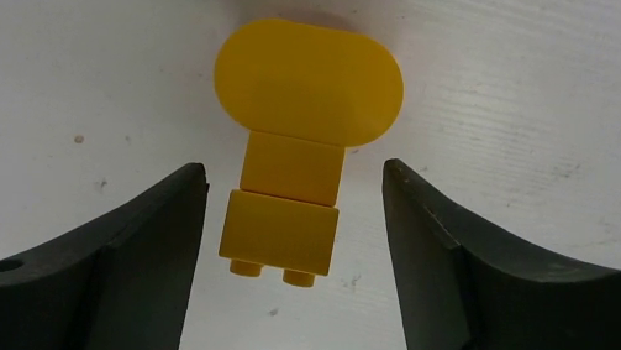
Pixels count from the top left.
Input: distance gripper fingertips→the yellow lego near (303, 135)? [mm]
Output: I estimate 14 millimetres.
